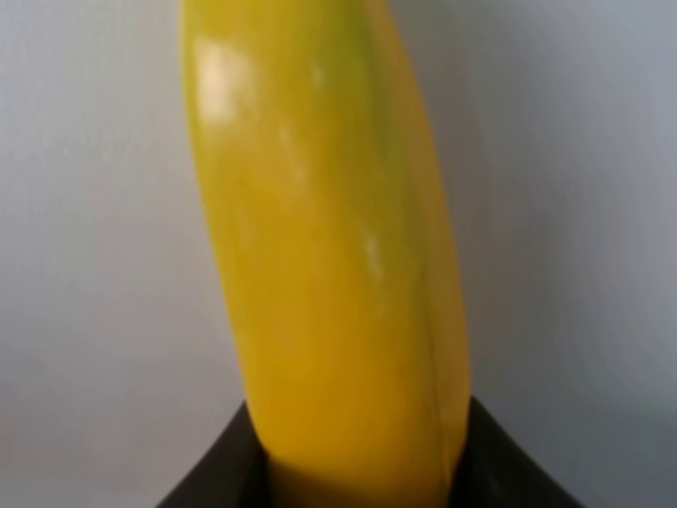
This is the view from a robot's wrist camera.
Estimate the distance from the camera to the yellow skin at pixel [328, 265].
1: 0.12 m
2: 0.08 m
3: 0.18 m
2
Is point [595, 147] in excess of 0.08 m from the lens?
1: Yes
2: No
1
More than 0.2 m between the camera and point [142, 264]?
1: No
2: Yes
1
Tell me how far into the scene point [80, 447] sits, measured from the camera.
1: 0.08 m
2: 0.14 m
2
Am I right that point [206, 355] is closer to the camera than point [67, 43], or not?
1: No
2: Yes
1
